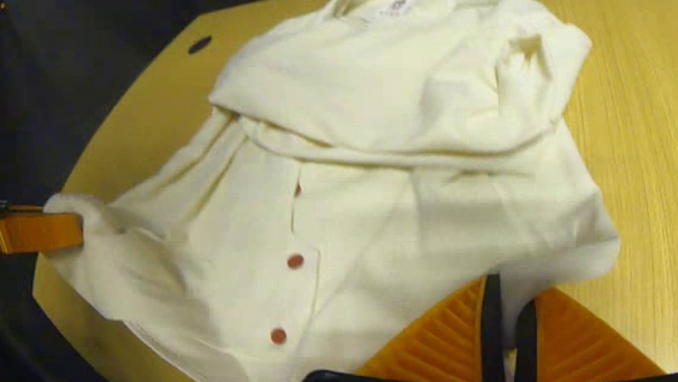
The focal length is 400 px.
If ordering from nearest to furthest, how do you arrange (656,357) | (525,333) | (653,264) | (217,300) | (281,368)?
(525,333), (656,357), (653,264), (281,368), (217,300)

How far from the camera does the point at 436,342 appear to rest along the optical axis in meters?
0.11

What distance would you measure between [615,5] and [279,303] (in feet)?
1.70

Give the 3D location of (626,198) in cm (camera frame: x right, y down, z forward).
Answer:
(19.8, 1.3, 21.6)

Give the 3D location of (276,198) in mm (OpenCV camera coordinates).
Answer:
(-53, 8, 321)

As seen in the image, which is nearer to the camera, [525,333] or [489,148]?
[525,333]

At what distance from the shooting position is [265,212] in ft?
1.04

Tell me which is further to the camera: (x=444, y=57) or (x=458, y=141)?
(x=444, y=57)

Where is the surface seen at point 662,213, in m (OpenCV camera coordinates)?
(0.217, 0.029, 0.197)

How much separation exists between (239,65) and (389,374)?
1.168ft

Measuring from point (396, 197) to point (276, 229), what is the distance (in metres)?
0.10

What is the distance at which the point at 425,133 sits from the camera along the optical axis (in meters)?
0.28

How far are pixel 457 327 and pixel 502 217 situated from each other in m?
0.15

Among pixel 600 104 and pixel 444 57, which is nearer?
pixel 600 104

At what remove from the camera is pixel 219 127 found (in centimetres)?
38.8

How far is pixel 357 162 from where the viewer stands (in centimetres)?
30.4

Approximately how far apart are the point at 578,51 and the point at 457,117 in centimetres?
15.8

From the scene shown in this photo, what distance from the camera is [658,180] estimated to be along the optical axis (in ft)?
0.69

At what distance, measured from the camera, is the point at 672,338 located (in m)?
0.16

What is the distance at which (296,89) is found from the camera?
34.3 centimetres

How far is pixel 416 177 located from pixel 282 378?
0.635ft

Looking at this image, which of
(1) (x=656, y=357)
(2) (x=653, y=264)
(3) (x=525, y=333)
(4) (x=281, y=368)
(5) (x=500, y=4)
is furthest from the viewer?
(5) (x=500, y=4)

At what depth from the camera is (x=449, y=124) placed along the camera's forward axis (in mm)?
270
